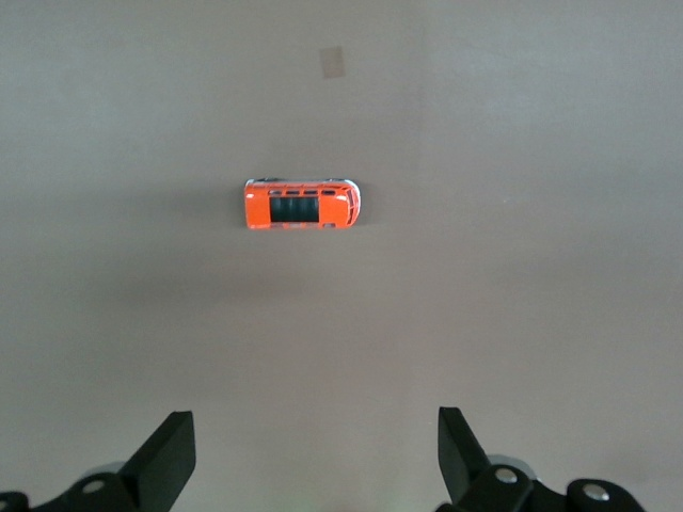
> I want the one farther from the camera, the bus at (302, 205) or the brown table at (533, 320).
the brown table
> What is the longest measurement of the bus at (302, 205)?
around 0.119 m
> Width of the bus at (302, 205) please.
around 0.051 m
